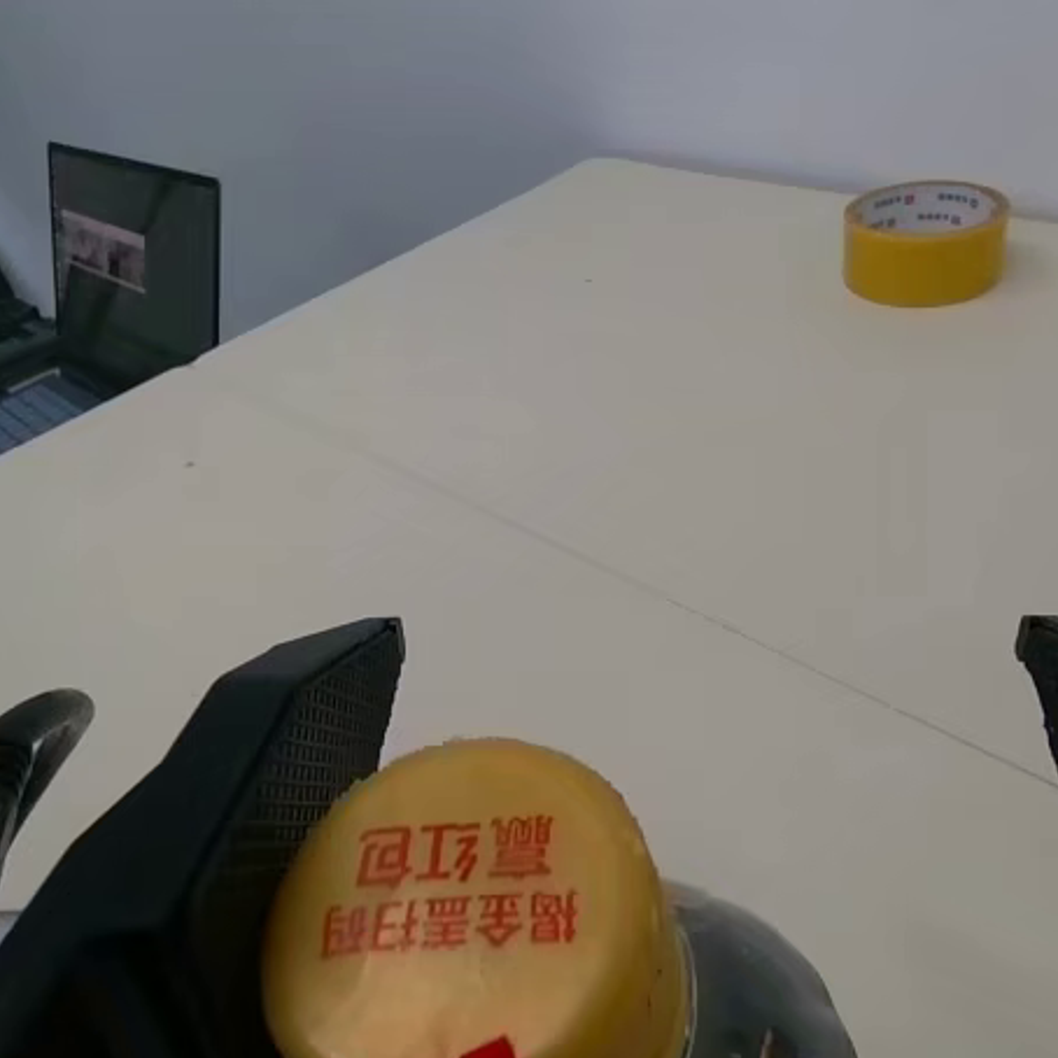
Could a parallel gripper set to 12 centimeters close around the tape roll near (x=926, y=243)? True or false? true
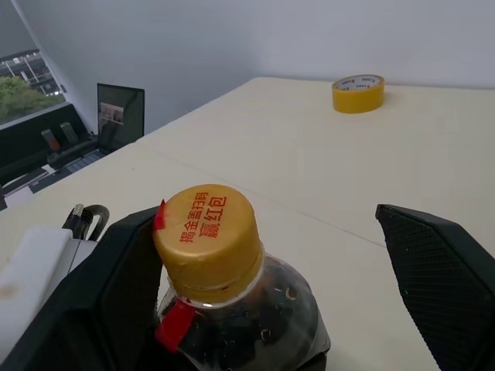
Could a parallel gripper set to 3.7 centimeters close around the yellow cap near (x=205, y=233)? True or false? true
